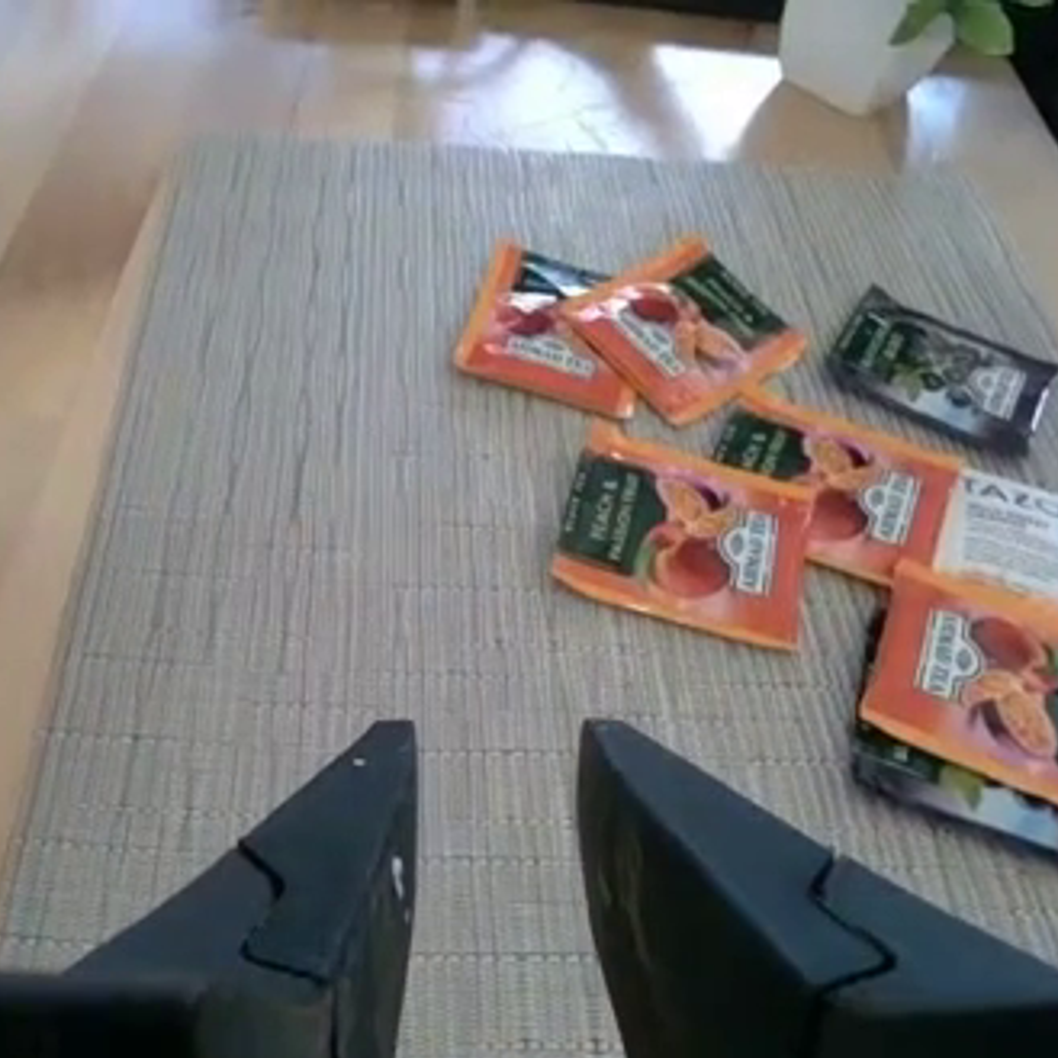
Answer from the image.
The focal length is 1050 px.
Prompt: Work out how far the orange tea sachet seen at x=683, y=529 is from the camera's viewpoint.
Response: 12 in or so.

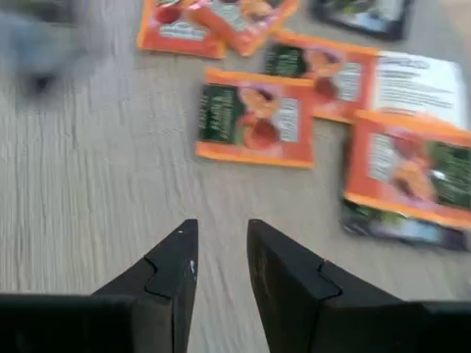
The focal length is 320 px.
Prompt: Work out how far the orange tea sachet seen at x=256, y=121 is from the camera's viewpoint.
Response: 8 in or so.

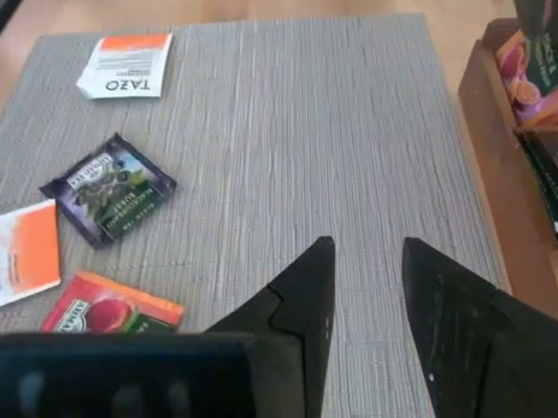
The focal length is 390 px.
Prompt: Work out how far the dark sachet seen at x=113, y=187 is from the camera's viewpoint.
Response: 10 in or so.

